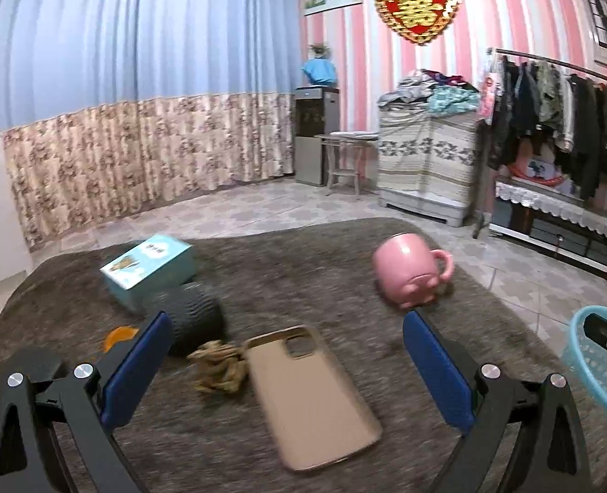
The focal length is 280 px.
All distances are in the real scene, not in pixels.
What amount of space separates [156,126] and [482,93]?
8.047 ft

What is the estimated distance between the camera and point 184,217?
2.00 m

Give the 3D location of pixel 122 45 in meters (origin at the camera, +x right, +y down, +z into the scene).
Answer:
(-1.367, -1.536, 1.411)

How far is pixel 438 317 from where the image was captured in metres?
0.30

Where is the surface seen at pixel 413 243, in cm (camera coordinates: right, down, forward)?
(13.2, -0.3, 32.3)

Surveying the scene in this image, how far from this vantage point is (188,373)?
0.23m

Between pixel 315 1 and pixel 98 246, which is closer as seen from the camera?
pixel 98 246

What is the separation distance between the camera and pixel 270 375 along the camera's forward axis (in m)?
0.23

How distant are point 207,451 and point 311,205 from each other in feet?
7.12

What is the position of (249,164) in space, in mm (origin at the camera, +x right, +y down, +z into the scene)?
(-539, -826, 2729)

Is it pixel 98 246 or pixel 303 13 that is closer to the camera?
pixel 98 246

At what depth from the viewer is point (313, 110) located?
2574 mm

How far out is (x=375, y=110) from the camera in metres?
2.41

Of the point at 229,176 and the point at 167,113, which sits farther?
the point at 229,176

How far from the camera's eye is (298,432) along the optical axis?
18.3 cm

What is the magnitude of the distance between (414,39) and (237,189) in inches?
87.69

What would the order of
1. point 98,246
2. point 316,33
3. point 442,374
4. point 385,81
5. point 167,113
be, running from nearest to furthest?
point 442,374
point 98,246
point 167,113
point 385,81
point 316,33

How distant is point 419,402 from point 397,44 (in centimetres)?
274.7

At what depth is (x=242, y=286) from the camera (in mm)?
356

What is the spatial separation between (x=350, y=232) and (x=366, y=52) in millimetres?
2582

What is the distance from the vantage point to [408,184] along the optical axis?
1.98 m

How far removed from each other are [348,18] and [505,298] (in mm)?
2788

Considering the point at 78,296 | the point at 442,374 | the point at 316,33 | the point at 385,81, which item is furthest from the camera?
the point at 316,33
